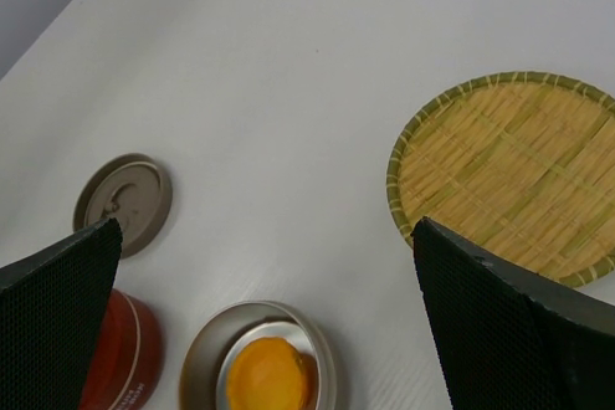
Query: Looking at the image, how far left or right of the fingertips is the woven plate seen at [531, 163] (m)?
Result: 0.193 m to the right, approximately.
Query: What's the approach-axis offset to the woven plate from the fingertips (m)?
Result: 0.147 m in the pointing direction.
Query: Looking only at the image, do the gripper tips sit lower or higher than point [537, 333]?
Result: In the image, the gripper tips appear higher than point [537, 333].
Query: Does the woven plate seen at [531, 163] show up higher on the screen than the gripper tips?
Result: Yes.
